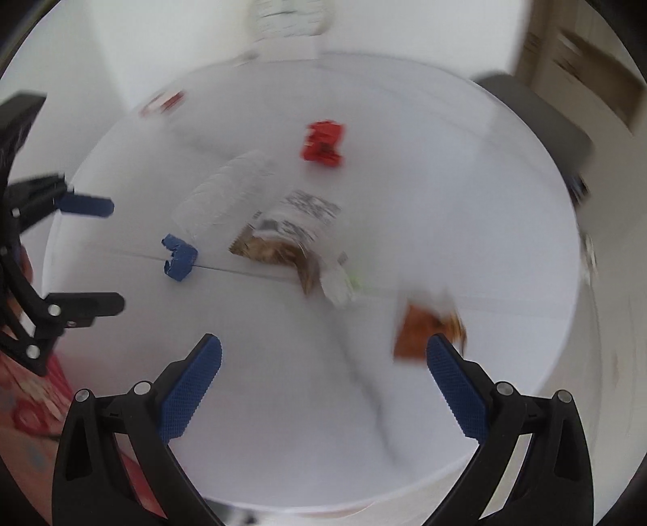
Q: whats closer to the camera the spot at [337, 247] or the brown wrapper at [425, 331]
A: brown wrapper at [425, 331]
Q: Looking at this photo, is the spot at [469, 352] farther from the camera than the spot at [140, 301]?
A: No.
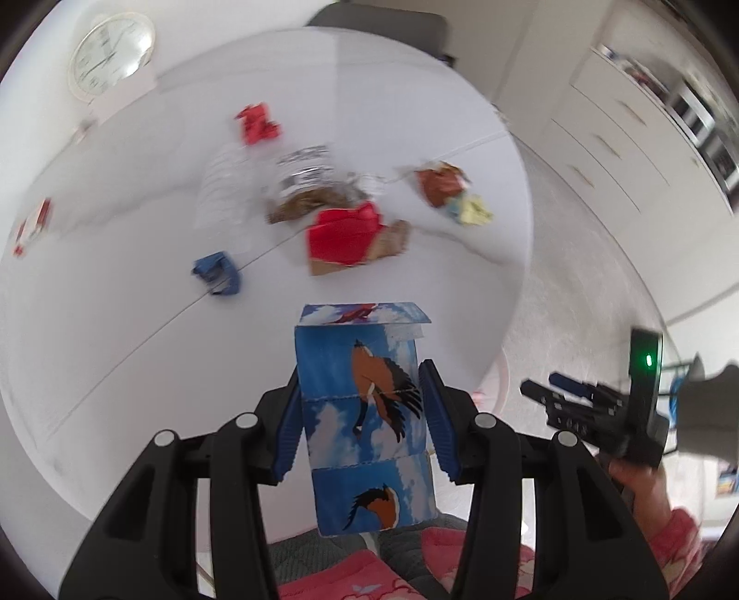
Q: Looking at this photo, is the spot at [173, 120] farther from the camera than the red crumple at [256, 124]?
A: Yes.
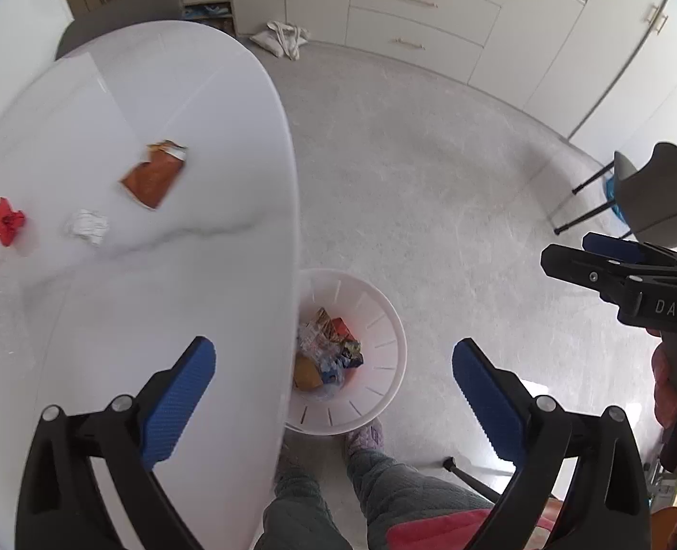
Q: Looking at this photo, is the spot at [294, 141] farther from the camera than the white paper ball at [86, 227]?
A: Yes.
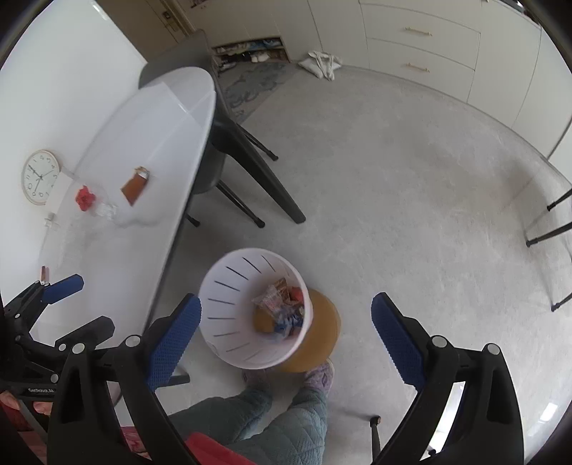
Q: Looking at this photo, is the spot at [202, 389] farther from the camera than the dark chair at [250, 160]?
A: Yes.
